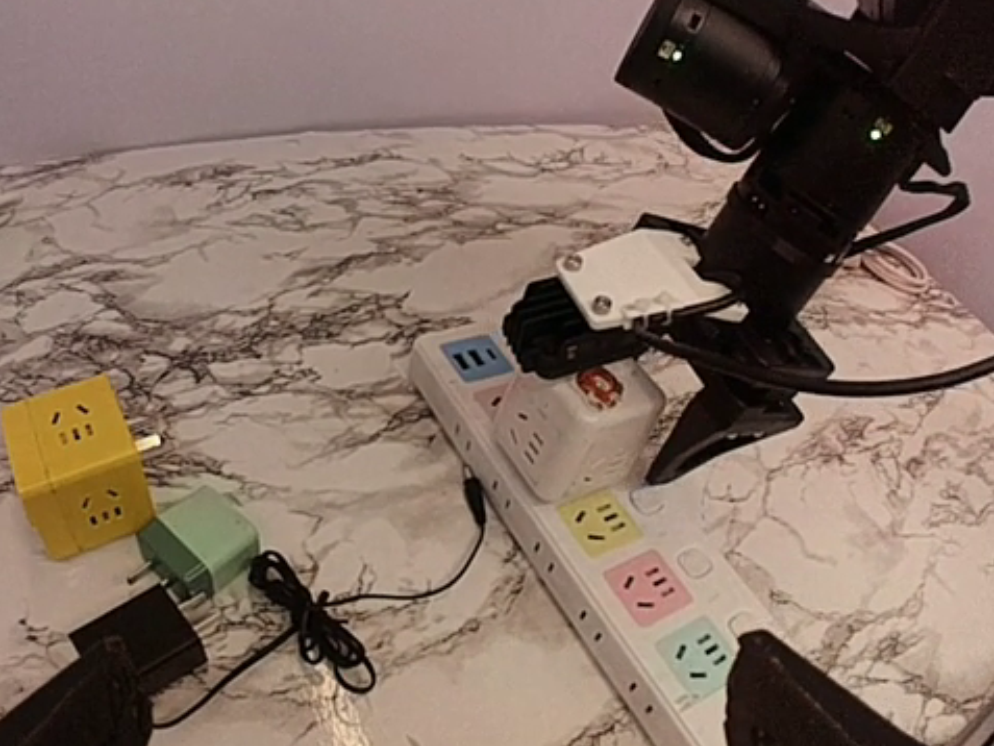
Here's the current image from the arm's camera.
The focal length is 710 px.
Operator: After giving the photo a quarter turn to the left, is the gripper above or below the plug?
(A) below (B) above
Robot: A
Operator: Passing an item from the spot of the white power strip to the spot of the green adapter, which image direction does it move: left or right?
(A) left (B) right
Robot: A
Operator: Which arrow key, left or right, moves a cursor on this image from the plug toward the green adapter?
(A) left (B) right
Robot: A
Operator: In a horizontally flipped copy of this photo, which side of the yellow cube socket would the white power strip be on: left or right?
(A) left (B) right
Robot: A
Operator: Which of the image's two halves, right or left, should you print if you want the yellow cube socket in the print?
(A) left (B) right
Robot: A
